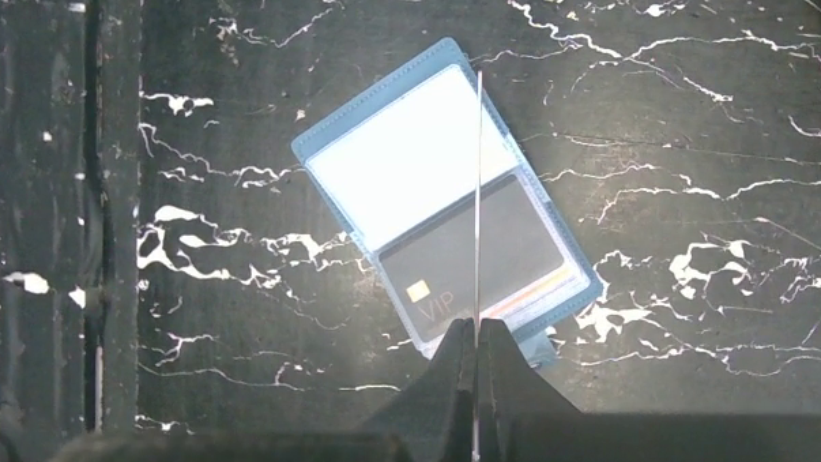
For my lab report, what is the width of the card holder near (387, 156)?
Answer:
9.9 centimetres
